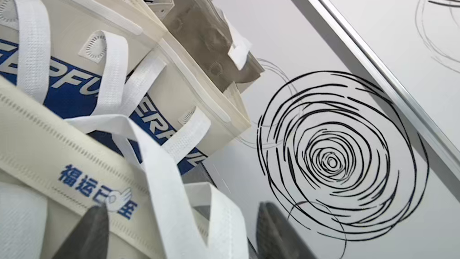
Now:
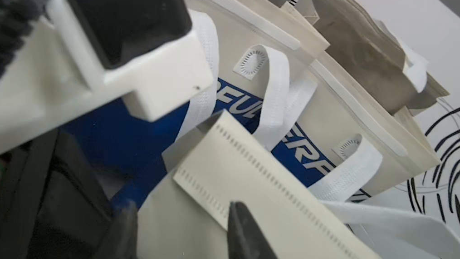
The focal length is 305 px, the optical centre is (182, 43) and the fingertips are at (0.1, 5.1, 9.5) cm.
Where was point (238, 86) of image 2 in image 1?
[85, 69]
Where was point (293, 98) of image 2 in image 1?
[140, 78]
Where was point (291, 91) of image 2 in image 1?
[136, 72]
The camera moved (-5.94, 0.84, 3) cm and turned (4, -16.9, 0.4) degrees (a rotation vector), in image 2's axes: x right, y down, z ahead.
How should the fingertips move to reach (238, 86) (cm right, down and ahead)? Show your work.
Same point in image 1: (85, 69)
Lens distortion: small
With the camera's turn undone = (85, 69) rotated by (-4, 16.9, -0.4) degrees = (178, 89)
Shift in x = 178 - 238 = -60 px
Pixels from centre = 178 - 182 = -4 px
Depth = (focal length · move right - pixels from centre · move ahead) / shift = (305 · (-5.94) - (-4) · 3) / (-60) = (-1811.7 - (-12)) / (-60) = -1799.7 / (-60) = 30.0 cm
Right of the camera ≈ 5.5 cm
Down from the camera ≈ 3.9 cm
From the fingertips = (right, down, depth) - fingertips = (5.5, 3.9, 30.0) - (0.1, 5.1, 9.5) = (5.4, -1.2, 20.5) cm
Between the fingers? no
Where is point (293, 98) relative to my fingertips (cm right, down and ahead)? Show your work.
Same point in image 1: (140, 78)
Lens distortion: small
With the camera's turn undone = (140, 78) rotated by (-4, 16.9, -0.4) degrees = (231, 100)
Shift in x = 231 - 293 = -62 px
Pixels from centre = 231 - 182 = 49 px
Depth = (focal length · move right - pixels from centre · move ahead) / shift = (305 · (-5.94) - 49 · 3) / (-62) = (-1811.7 - 147) / (-62) = -1958.7 / (-62) = 31.6 cm
Right of the camera ≈ 11.5 cm
Down from the camera ≈ 5.3 cm
From the fingertips = (right, down, depth) - fingertips = (11.5, 5.3, 31.6) - (0.1, 5.1, 9.5) = (11.4, 0.2, 22.1) cm
Between the fingers? no
